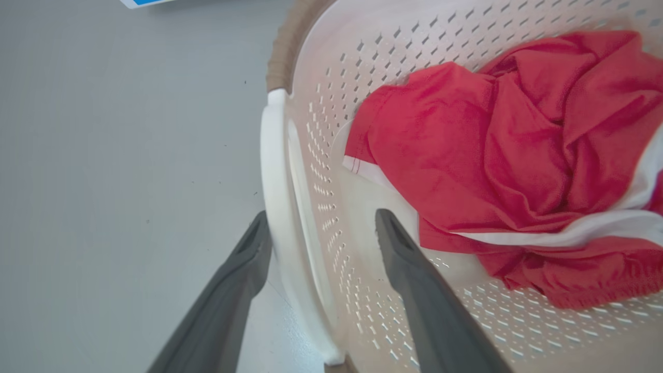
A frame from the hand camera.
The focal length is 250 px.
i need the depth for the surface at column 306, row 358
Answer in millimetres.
About 253 millimetres.

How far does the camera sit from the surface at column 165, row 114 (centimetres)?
Looks like 26.8 centimetres.

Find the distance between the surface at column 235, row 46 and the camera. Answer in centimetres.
Looks like 26.7 centimetres.

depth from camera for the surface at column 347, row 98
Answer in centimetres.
The depth is 20.9 centimetres.

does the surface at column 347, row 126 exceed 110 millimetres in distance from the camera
Yes

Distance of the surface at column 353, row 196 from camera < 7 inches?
No

